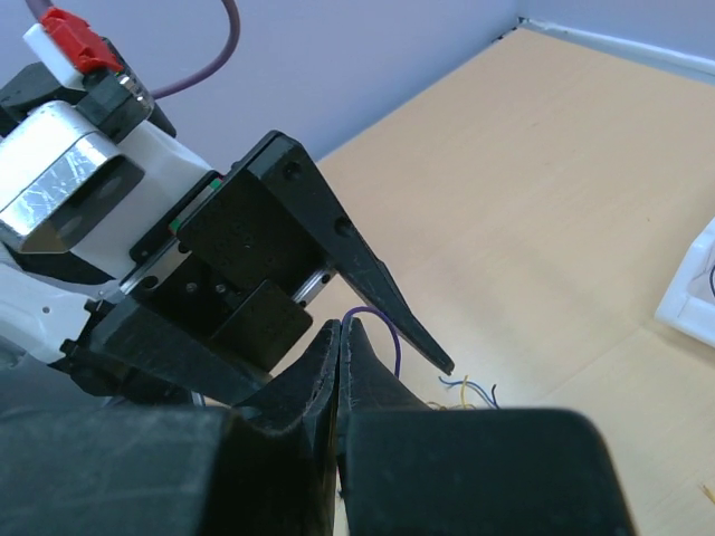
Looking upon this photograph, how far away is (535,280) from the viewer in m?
0.450

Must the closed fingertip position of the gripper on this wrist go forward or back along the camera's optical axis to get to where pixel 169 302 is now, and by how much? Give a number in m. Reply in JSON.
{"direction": "forward", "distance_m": 0.031}

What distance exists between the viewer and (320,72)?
2.254 ft

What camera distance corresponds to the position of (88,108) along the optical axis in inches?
5.32

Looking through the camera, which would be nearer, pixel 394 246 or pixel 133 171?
pixel 133 171

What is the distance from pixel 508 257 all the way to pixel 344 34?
0.435 metres

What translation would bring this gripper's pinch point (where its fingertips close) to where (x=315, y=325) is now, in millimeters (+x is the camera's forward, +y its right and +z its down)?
(373, -47, 45)

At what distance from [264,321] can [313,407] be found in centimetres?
12.5

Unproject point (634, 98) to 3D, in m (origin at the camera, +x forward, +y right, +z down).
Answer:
(0.549, 0.345, -0.217)

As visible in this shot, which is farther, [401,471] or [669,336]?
[669,336]

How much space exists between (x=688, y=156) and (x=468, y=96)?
315 mm

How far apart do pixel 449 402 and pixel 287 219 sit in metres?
0.283

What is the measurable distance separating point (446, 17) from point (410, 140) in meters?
0.231

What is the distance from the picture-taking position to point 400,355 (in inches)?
17.86

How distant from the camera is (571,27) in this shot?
2.284 ft

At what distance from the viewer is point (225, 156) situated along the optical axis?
706mm

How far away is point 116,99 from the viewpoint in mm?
135

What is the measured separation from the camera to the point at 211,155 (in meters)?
0.696

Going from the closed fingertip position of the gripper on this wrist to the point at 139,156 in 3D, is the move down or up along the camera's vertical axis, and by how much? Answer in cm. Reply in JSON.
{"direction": "up", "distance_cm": 6.1}

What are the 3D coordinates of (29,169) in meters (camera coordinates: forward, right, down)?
(0.128, -0.097, -0.030)

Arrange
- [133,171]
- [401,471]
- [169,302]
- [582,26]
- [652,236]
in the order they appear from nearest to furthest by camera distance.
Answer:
[401,471] → [133,171] → [169,302] → [652,236] → [582,26]

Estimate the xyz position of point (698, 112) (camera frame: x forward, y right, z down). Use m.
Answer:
(0.499, 0.387, -0.182)

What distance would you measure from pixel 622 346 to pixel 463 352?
0.139 meters

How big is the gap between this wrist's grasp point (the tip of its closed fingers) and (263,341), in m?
0.063

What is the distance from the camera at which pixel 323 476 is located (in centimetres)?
5.2

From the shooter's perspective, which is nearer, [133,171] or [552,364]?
[133,171]

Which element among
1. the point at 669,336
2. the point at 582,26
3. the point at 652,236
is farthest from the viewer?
the point at 582,26
